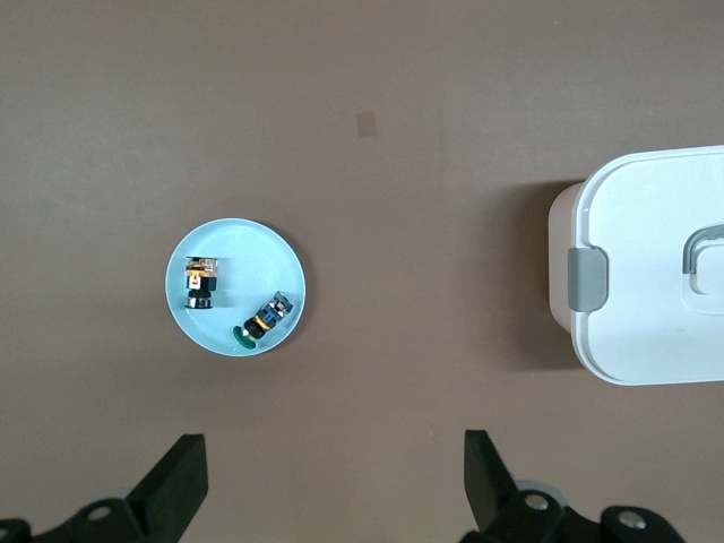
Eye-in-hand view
> What move in the plane perpendicular to the gripper's axis makes the tool tip face the white box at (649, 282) head-on?
287 mm right, 34 mm up
> What move in the plane perpendicular to the gripper's axis makes the tool tip face the orange switch head-on?
198 mm left, 21 mm up
> How far forward until the jaws are level with the white box?
about 264 mm
> how far to the green cap from the fingertips
about 413 mm
